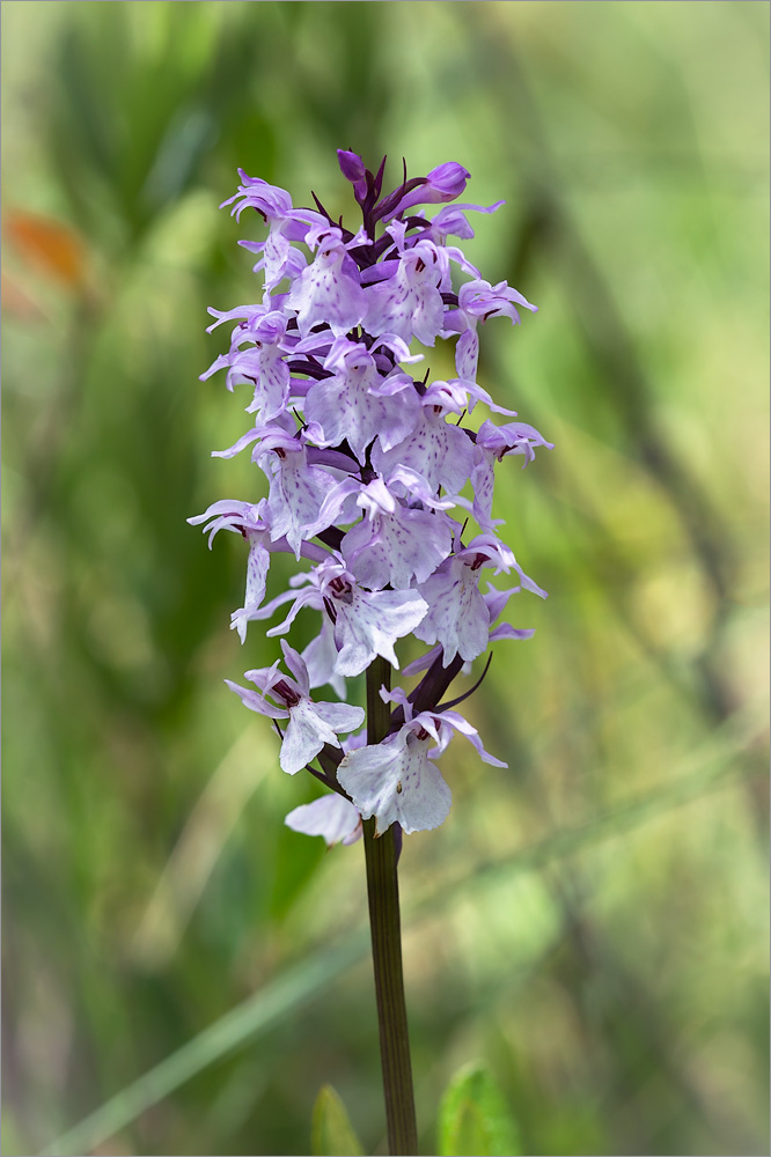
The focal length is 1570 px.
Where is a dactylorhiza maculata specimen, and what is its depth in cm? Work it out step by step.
Pixel: (369, 480)
Edges: (358, 156), (381, 833)
Size in the image = sqrt((381 - 358)^2 + (833 - 156)^2) = 677 px
Actual size: about 7.0 cm
Depth = focal length * actual size / size in the image = 1570 * 7.0 / 677 = 16.2 cm
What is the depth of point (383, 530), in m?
0.157
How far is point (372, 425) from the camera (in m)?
0.158
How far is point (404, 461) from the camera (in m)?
0.160
